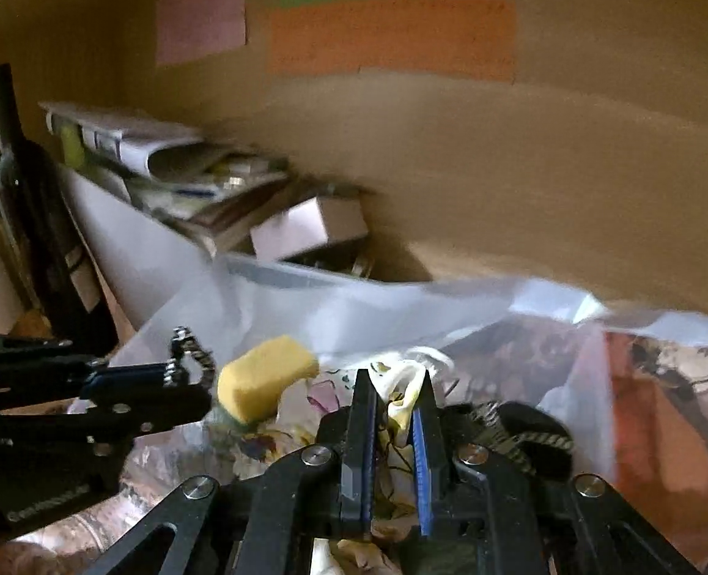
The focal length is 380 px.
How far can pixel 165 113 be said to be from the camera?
1.230 ft

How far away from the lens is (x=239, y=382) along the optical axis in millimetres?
199

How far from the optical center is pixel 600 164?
0.695 feet

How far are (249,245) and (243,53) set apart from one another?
0.184 m

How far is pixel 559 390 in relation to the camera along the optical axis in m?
0.211

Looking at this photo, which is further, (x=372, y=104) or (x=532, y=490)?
(x=372, y=104)

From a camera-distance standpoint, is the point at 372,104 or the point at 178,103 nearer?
the point at 372,104

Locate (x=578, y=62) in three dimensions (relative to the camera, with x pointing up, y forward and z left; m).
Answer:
(0.149, 0.183, -0.143)

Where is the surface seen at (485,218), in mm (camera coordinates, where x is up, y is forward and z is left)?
(54, 279, -102)

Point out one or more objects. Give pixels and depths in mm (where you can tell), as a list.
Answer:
- clear plastic bag (374,314)
- yellow sponge (267,375): 208 mm

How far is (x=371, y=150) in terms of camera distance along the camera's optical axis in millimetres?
294

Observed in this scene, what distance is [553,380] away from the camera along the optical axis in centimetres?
21.8

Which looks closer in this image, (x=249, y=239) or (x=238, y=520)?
(x=238, y=520)

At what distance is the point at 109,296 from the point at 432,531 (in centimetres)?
32.0

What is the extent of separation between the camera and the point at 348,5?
23.3 cm

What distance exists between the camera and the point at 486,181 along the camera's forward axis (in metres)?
0.263

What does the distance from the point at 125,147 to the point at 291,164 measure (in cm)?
15.5

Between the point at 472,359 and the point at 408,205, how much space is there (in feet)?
0.441
